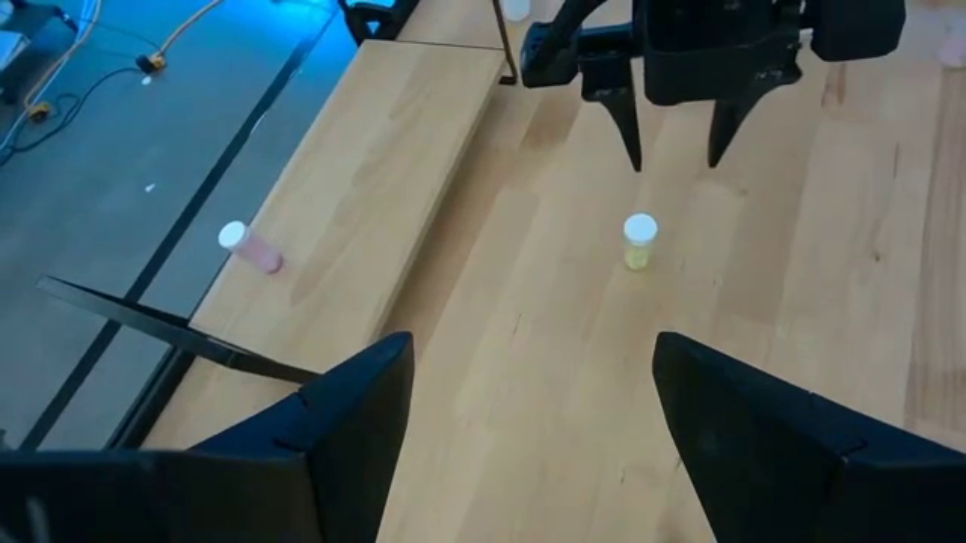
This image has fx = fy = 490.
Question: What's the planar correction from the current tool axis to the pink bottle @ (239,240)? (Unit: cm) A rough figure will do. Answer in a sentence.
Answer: Move the gripper 24 centimeters left and 6 centimeters down.

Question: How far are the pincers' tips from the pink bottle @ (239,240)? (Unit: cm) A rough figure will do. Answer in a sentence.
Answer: I'd put it at 41 centimeters.

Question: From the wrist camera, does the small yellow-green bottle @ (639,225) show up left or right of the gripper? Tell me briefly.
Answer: Right for the small yellow-green bottle @ (639,225).

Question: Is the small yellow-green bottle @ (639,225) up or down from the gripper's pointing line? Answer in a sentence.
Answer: It's down in the gripper's frame.

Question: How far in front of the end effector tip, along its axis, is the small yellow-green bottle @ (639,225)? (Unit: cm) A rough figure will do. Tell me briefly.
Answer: 30 centimeters in the pointing direction.

